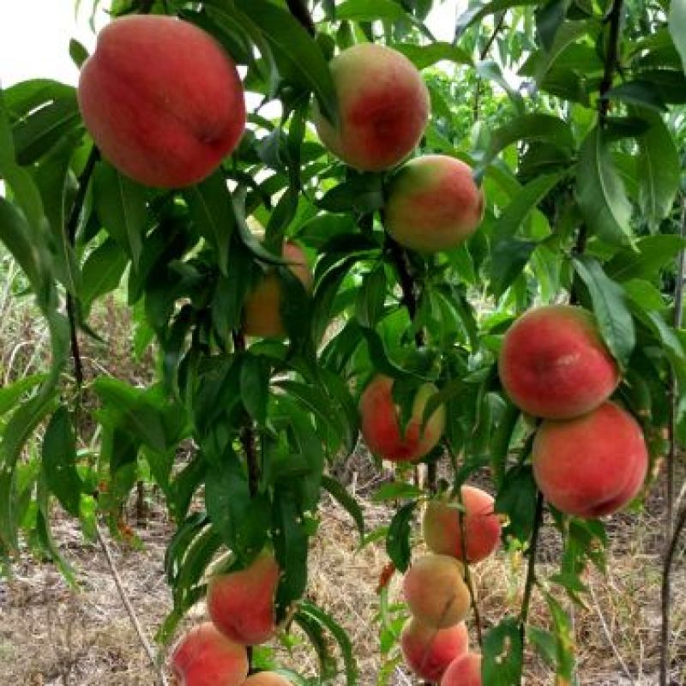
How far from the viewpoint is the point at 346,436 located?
883mm

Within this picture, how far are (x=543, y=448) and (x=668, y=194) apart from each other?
233mm

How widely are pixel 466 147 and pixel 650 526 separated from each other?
237 cm

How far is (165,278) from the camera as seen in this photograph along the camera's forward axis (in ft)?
2.60

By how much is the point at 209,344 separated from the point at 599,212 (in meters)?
0.37

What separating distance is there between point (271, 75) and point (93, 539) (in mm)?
864

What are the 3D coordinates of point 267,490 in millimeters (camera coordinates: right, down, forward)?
(-73, 145, 891)

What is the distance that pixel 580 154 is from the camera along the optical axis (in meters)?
0.69

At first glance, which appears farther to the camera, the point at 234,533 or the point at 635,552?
the point at 635,552

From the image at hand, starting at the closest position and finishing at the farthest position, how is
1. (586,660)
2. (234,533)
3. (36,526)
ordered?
(234,533) → (36,526) → (586,660)

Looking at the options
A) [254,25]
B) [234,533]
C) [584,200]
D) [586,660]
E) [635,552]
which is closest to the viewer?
[254,25]

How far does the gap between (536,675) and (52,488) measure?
1.70 meters

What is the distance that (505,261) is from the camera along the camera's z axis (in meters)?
0.71

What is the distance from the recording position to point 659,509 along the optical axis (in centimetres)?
322

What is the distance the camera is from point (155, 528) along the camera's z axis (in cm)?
308

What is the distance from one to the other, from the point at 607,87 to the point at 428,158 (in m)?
0.17

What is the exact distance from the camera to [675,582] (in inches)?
104

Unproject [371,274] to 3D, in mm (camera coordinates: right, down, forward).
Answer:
(27, -65, 870)

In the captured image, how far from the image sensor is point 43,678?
2234 millimetres

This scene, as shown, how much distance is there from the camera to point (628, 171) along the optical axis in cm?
82

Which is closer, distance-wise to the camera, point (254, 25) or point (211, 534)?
point (254, 25)

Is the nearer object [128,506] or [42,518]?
[42,518]

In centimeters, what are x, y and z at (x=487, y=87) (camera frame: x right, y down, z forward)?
(45, -80, 284)
